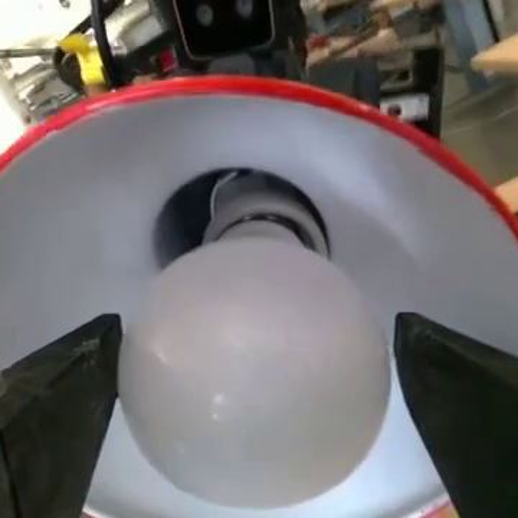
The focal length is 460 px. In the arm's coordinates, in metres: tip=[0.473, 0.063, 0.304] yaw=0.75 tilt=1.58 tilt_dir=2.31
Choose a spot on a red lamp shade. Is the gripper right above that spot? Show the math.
Red lamp shade: at (46, 216)
Spot straight below the gripper: (262, 339)
Offset right in the picture ≈ -0.029 m
Offset up in the picture ≈ 0.005 m
Picture right, in the arm's axes = (cos(yaw), sin(yaw)) = (cos(0.75), sin(0.75)) = (0.732, 0.682)
Picture up, in the arm's axes = (-sin(yaw), cos(yaw)) = (-0.682, 0.732)
Move = offset right × picture right + offset up × picture up = -0.029 × (0.732, 0.682) + 0.005 × (-0.682, 0.732) = (-0.025, -0.016) m
Goal = tip + move = (0.473, 0.063) + (-0.025, -0.016) = (0.448, 0.047) m
Length of the move = √((-0.025)² + (-0.016)²) = 0.030 m
Lined up (within 0.02 m)? 0.030 ≥ 0.02, so no
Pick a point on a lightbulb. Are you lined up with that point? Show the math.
Lightbulb: at (253, 377)
Spot straight below the gripper: (262, 339)
Offset right in the picture ≈ -0.001 m
Offset up in the picture ≈ -0.023 m
Picture right, in the arm's axes = (cos(yaw), sin(yaw)) = (cos(0.75), sin(0.75)) = (0.732, 0.682)
Picture up, in the arm's axes = (-sin(yaw), cos(yaw)) = (-0.682, 0.732)
Move = offset right × picture right + offset up × picture up = -0.001 × (0.732, 0.682) + (-0.023) × (-0.682, 0.732) = (0.015, -0.018) m
Goal = tip + move = (0.473, 0.063) + (0.015, -0.018) = (0.488, 0.045) m
Length of the move = √(0.015² + (-0.018)²) = 0.023 m
Lined up (within 0.02 m)? 0.023 ≥ 0.02, so no
